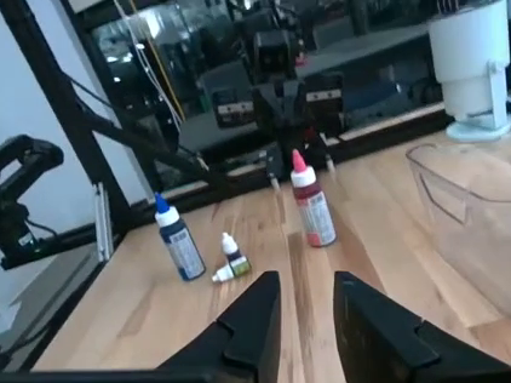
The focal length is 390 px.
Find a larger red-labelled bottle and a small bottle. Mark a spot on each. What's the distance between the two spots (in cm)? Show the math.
Larger red-labelled bottle: at (308, 193), depth ≈ 45.9 cm
Small bottle: at (173, 230), depth ≈ 49.3 cm
Offset across the image ≈ 17.1 cm
Depth offset = 49.3 − 45.9 = 3.4 cm
Total distance = √(offset across the image² + depth offset²) = √(17.1² + 3.4²) = 17.4 cm
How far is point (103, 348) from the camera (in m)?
0.444
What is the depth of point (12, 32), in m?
0.646
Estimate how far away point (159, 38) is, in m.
2.748
